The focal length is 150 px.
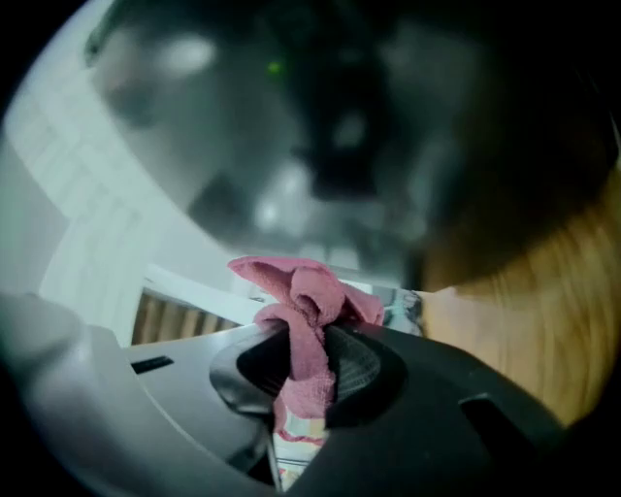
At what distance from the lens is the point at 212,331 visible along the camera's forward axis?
5.195 ft

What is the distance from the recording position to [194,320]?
56.94 inches

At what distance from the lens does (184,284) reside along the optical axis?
1.001 metres

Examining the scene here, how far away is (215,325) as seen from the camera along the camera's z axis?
1.650 m
